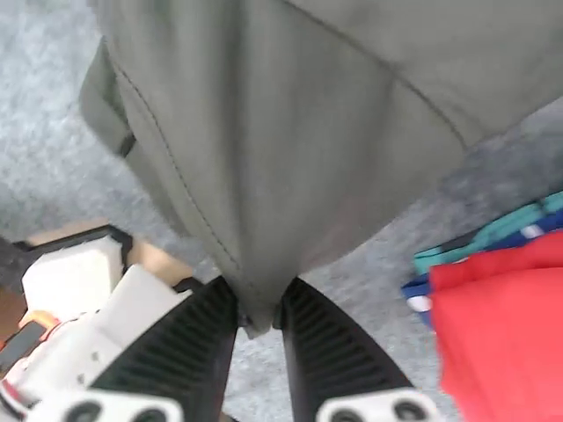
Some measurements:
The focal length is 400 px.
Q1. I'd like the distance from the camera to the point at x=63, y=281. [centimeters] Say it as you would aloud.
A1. Twenty-two centimetres.

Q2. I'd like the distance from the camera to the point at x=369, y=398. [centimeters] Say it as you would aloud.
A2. Eight centimetres.

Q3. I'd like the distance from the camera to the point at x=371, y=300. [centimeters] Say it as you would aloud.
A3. Twenty-three centimetres.

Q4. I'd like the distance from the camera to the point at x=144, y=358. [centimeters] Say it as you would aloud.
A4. Nine centimetres.

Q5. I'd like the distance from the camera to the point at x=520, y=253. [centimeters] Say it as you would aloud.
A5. Seventeen centimetres.

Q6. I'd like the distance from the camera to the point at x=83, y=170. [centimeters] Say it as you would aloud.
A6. Twenty-one centimetres.

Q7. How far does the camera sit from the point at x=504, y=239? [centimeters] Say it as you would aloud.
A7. Nineteen centimetres.

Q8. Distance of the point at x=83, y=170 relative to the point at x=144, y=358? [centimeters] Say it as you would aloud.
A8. Fifteen centimetres.

